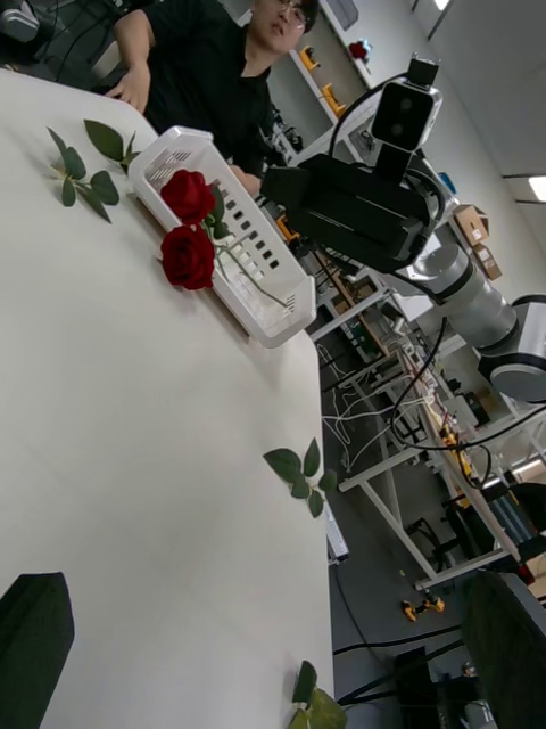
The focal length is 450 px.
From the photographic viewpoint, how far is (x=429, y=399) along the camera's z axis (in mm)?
3247

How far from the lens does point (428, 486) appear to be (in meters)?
4.478

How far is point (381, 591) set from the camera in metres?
2.609

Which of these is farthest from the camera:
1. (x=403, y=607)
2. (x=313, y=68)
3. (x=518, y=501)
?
(x=313, y=68)

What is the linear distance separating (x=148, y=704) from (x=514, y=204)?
5986 mm

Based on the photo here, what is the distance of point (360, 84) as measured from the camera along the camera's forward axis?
477.0cm

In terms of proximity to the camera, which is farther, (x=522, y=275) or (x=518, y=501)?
(x=522, y=275)

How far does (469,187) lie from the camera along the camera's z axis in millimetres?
5128

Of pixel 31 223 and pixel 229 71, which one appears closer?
pixel 31 223

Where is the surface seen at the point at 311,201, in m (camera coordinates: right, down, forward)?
(0.031, -0.125, 0.341)

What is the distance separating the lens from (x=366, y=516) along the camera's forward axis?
10.104 ft

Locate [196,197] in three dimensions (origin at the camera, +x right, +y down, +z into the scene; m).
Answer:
(-0.122, -0.275, 0.730)

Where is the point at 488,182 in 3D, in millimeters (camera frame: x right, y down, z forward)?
(2509, -2098, 5092)

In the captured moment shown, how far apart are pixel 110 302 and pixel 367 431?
367.1cm

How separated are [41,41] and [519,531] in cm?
391.1

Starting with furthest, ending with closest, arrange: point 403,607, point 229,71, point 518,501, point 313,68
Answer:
1. point 313,68
2. point 518,501
3. point 403,607
4. point 229,71

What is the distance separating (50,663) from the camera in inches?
3.71

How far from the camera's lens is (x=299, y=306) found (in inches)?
32.79

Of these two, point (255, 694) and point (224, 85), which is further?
point (224, 85)

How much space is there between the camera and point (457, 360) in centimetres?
492.7

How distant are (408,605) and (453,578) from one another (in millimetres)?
671

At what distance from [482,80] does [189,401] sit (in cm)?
511.7

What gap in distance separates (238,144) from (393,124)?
1327mm
